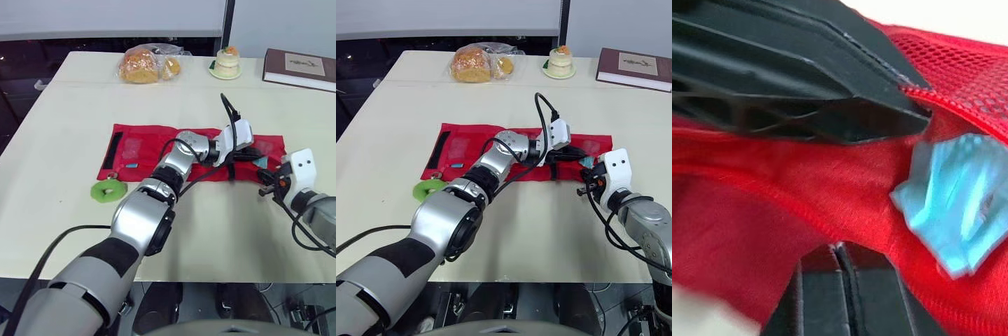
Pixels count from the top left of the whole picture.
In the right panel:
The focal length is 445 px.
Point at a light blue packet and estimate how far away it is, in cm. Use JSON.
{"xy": [969, 194], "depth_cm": 12.2}
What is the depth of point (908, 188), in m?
0.129
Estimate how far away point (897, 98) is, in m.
0.110
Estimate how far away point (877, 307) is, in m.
0.067
